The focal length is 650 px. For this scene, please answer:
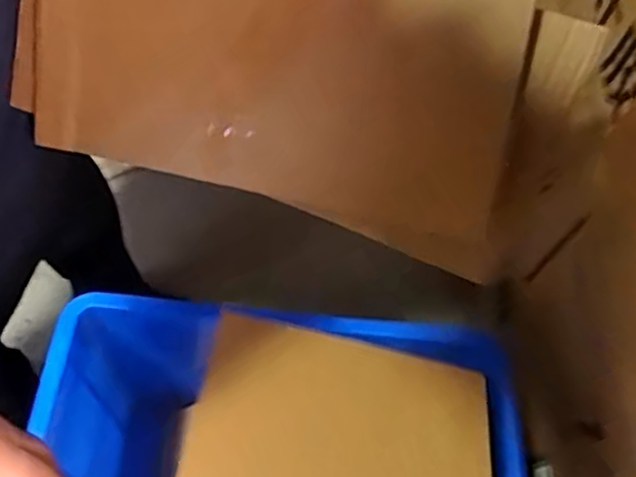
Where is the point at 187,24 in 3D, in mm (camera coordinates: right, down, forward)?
(-108, -177, 516)

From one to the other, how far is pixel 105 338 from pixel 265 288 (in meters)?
0.408

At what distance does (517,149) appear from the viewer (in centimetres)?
46.6

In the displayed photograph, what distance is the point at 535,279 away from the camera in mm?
797

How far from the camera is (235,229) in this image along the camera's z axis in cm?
117.3

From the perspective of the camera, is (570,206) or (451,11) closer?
(451,11)

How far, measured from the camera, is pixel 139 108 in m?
0.546

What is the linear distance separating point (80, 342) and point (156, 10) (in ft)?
1.404

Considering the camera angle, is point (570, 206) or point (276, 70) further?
point (570, 206)

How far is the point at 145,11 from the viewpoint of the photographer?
1.731ft

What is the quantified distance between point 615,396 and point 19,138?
1.994ft

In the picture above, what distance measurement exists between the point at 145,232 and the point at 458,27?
81.3 centimetres

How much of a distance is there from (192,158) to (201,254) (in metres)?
0.630

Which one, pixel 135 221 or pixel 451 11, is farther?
pixel 135 221

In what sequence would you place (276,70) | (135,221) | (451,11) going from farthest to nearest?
(135,221)
(276,70)
(451,11)

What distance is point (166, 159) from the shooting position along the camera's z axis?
54.8 cm

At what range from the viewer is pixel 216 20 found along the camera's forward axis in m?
0.507

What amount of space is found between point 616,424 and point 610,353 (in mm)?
60

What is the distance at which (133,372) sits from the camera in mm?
880

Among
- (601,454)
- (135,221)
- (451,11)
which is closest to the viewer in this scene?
(451,11)

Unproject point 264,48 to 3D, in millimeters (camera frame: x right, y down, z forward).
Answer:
(-44, -151, 502)

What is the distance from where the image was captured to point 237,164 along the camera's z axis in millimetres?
531

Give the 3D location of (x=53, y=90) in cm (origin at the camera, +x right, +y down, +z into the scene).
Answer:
(-24.6, -13.7, 56.7)
